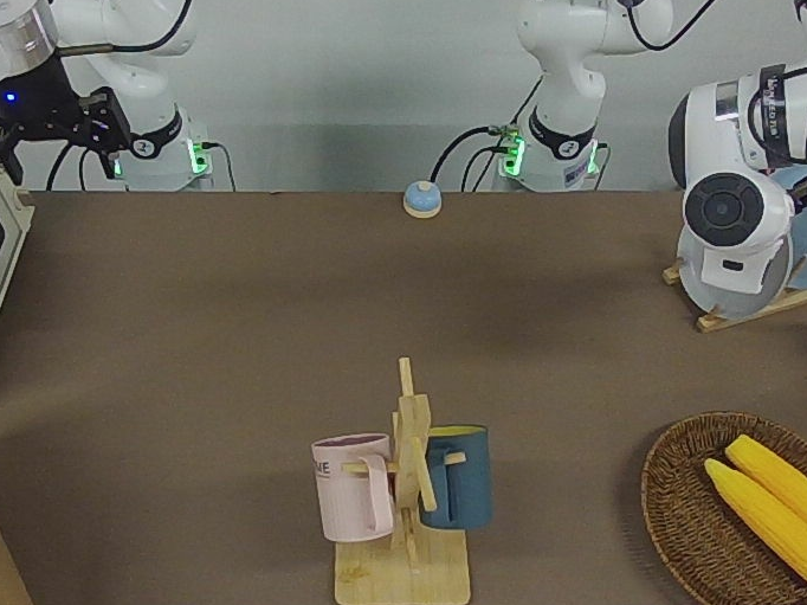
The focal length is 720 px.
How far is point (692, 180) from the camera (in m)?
0.713
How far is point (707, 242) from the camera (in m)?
0.717
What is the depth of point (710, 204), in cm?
70.0
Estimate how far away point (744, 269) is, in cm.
82.2
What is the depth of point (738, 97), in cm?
70.9
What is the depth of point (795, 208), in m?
0.897
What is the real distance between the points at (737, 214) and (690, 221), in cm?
4.3
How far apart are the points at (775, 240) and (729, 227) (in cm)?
13.9
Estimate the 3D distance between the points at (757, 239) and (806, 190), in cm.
22.7
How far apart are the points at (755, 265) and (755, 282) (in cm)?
2.0
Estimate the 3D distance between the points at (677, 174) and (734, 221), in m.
0.095
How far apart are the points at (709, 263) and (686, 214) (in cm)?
15.5
